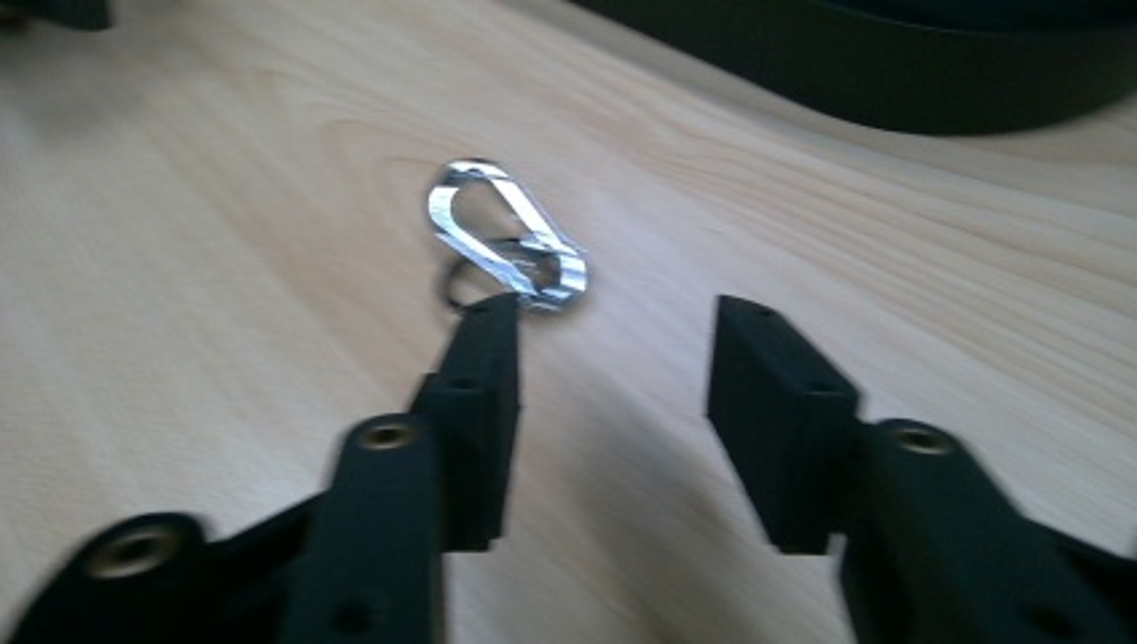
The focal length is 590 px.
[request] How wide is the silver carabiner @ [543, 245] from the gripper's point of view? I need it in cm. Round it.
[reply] around 2 centimetres
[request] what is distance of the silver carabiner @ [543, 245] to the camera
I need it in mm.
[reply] around 145 millimetres
